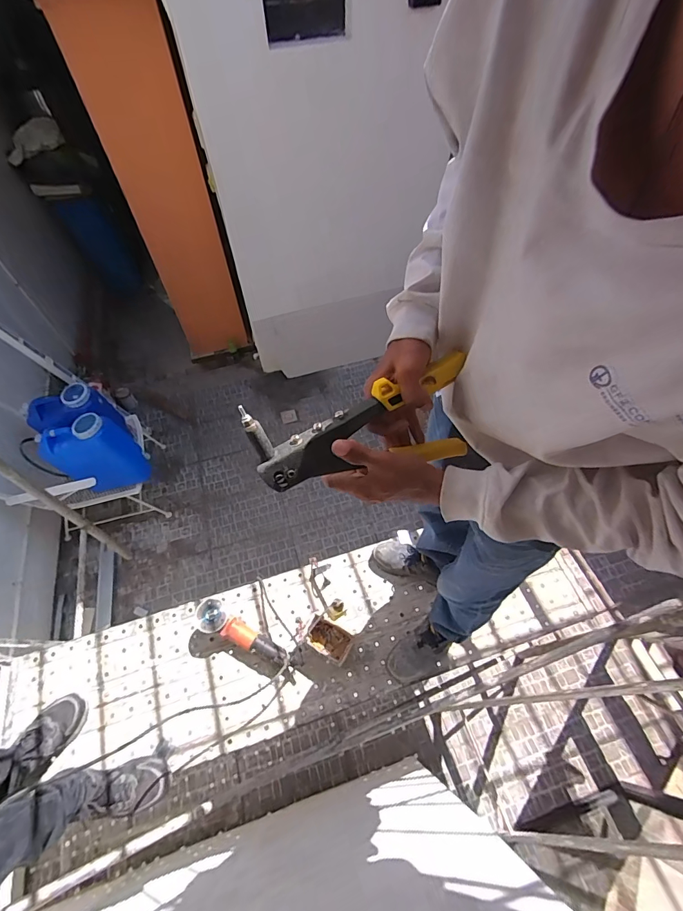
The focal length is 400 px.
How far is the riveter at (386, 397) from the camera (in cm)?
42.8
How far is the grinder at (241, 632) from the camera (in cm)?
115.1
